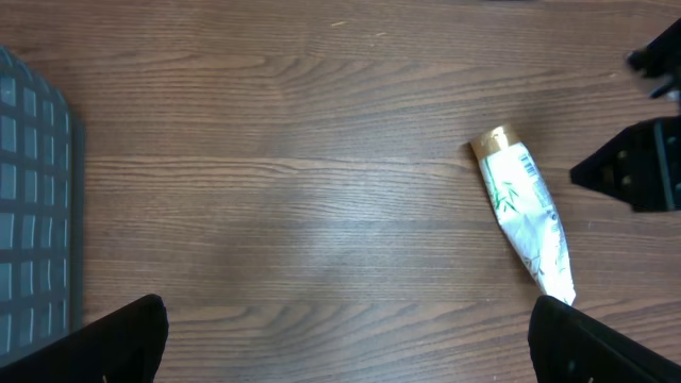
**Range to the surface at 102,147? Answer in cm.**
38.1

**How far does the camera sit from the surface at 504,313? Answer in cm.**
39.1

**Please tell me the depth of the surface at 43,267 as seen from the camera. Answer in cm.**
29.0

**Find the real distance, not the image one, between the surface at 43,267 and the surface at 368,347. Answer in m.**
0.313

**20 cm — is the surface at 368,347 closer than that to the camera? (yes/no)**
no

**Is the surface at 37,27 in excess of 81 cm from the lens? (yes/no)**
no

